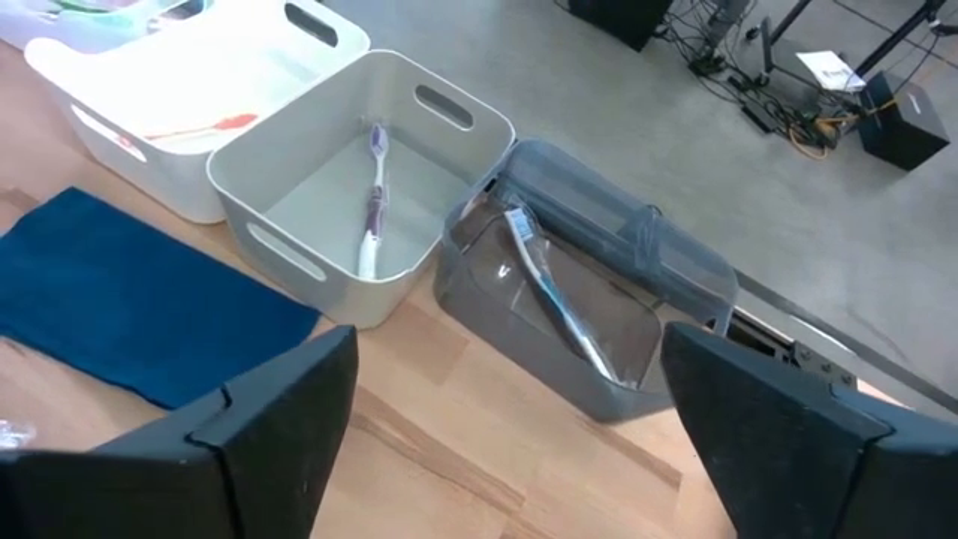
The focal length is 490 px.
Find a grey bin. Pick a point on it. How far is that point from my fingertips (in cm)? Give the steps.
Where the fingertips would meet: at (524, 349), depth ≈ 10.9 cm
Grey bin: at (639, 277), depth ≈ 42.3 cm
Ahead = object depth - fingertip depth = 42.3 - 10.9 = 31.4 cm
Right of the fingertips ≈ 13.1 cm
Down from the fingertips ≈ -0.9 cm
Distance = √(ahead² + right² + down²) = √(31.4² + 13.1² + (-0.9)²) = 34.0 cm
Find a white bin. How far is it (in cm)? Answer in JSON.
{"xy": [291, 172], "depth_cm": 37.4}
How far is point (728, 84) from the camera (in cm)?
264.1
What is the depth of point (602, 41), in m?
2.53
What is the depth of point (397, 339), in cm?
34.6
